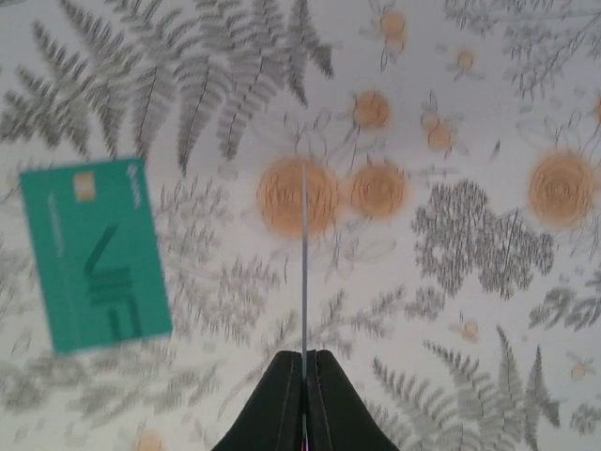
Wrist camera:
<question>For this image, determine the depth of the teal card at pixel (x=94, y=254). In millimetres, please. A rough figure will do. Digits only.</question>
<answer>184</answer>
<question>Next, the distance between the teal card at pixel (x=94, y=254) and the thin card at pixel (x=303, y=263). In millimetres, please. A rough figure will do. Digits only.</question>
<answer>97</answer>
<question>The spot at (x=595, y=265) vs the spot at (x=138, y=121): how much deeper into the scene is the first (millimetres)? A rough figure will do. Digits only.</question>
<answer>40</answer>
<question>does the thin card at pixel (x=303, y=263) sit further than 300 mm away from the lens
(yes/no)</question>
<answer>No</answer>
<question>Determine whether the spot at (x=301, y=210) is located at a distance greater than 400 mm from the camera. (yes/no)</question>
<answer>No</answer>
